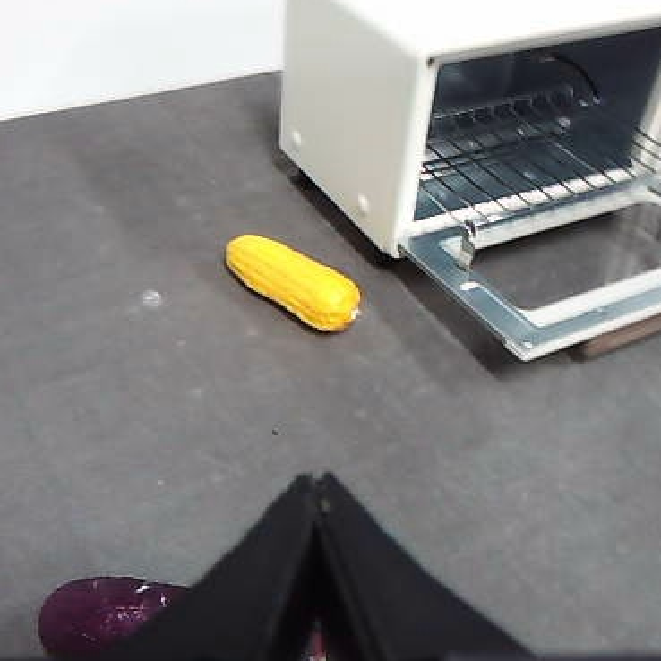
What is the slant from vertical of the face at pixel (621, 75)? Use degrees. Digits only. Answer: 4
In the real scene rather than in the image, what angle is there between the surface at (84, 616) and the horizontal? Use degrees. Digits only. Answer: 27
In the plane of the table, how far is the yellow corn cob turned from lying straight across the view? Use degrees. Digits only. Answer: 39
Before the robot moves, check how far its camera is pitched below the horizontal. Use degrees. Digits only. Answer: 41
